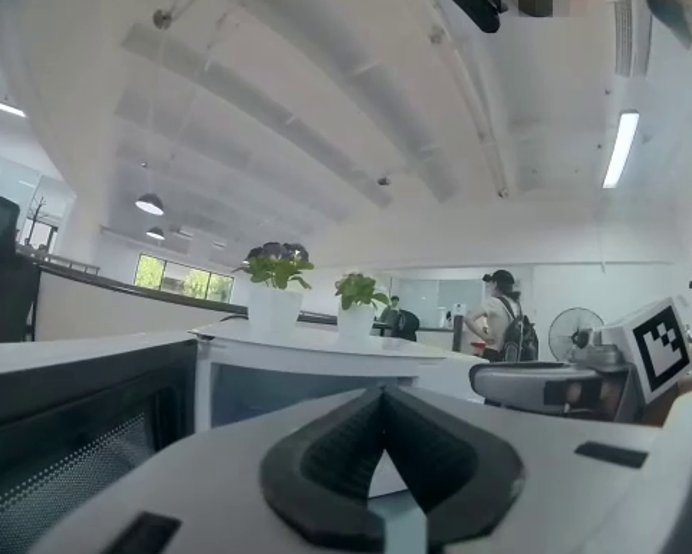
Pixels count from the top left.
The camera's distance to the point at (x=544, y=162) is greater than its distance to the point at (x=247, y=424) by 1.97 metres.
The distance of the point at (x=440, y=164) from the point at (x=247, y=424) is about 3.75 metres.
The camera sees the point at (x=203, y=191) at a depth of 4.22 metres.
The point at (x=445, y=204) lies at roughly 3.75 metres from the camera.
